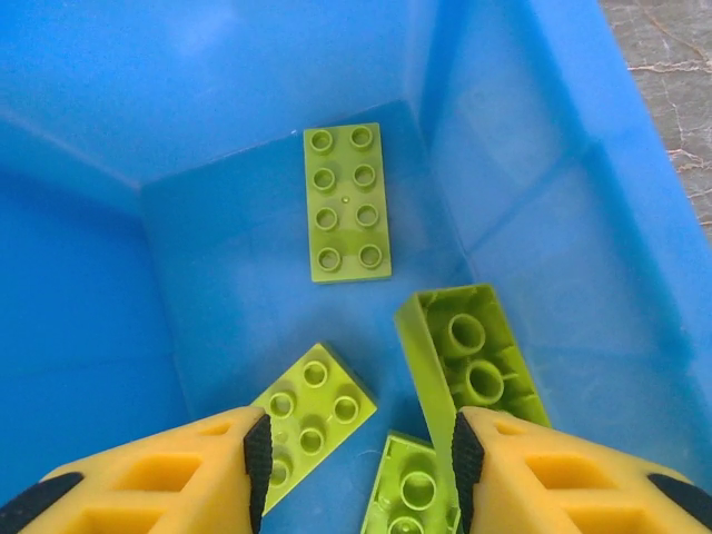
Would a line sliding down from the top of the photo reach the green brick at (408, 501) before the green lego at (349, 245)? no
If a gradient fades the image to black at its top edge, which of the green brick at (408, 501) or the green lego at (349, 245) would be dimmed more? the green lego
